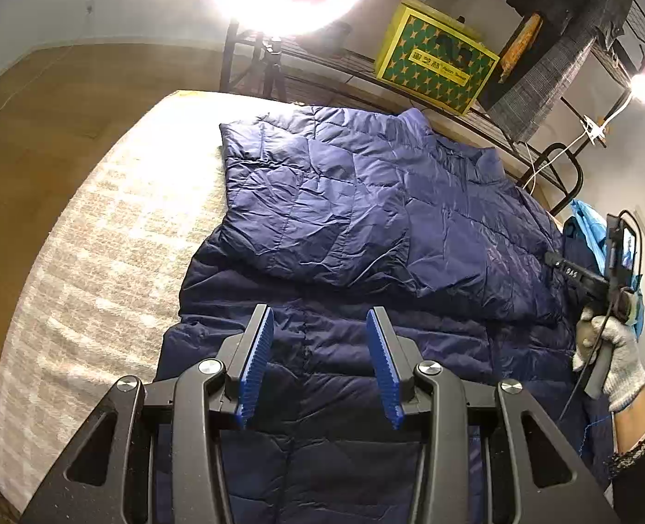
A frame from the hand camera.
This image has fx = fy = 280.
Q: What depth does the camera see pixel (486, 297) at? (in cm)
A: Around 25.9 cm.
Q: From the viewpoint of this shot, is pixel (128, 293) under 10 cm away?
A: No.
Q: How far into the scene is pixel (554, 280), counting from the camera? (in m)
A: Around 0.340 m.
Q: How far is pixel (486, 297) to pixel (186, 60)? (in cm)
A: Around 140.4 cm.
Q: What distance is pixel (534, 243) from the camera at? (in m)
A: Around 0.369 m.
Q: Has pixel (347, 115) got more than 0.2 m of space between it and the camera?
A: Yes.
